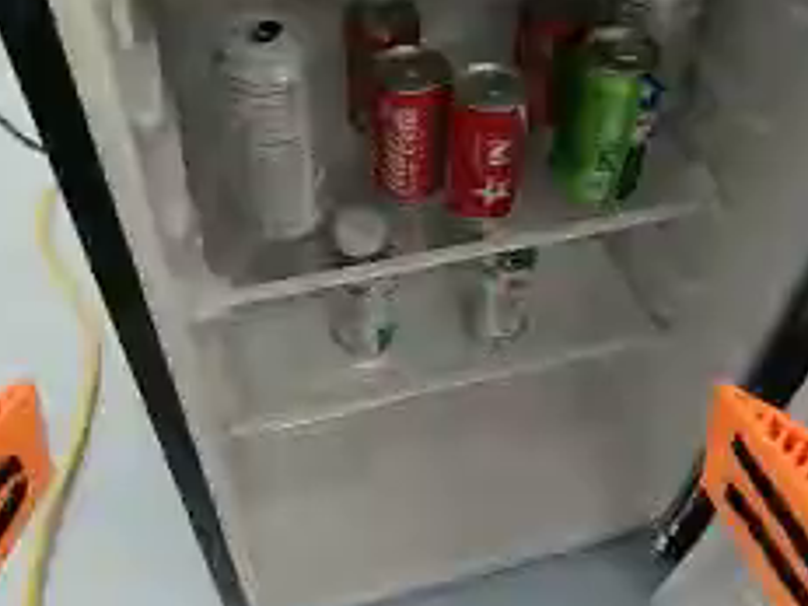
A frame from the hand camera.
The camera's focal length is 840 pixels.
Q1. A vertical line sweeps across the photo from right to left. Which does it reach last, the green can @ x=610, y=92 or the white can @ x=260, y=57?
A1. the white can

Q2. The arm sets a ruler down so it separates the green can @ x=610, y=92 from the white can @ x=260, y=57. Which side of the ruler is the green can @ x=610, y=92 on in the image, right or left?
A2. right

